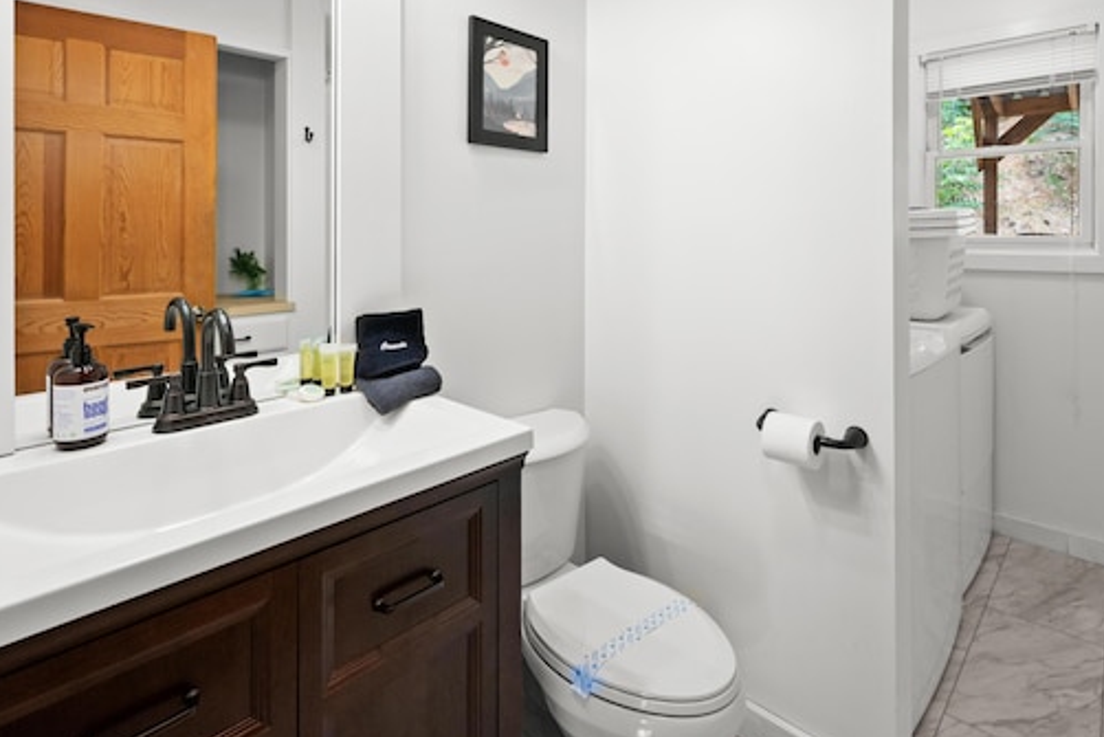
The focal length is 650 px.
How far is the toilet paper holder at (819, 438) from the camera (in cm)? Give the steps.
Edge pixels: (754, 423), (868, 447)
Physical size ≈ 26.2 cm
Size in the image = √((868 − 754)² + (447 − 423)²) = 116 px
Depth = focal length × physical size ÷ size in the image = 650 × 26.2 ÷ 116 = 146.8 cm
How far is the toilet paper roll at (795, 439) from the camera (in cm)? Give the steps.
Edge pixels: (760, 420), (822, 434)
Physical size ≈ 14.9 cm
Size in the image = √((822 − 760)² + (434 − 420)²) = 64 px
Depth = focal length × physical size ÷ size in the image = 650 × 14.9 ÷ 64 = 151.3 cm
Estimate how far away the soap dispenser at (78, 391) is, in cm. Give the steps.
Edge pixels: (77, 317), (77, 450)
Physical size ≈ 21.9 cm
Size in the image = 450 − 317 = 133 px
Depth = focal length × physical size ÷ size in the image = 650 × 21.9 ÷ 133 = 107.0 cm
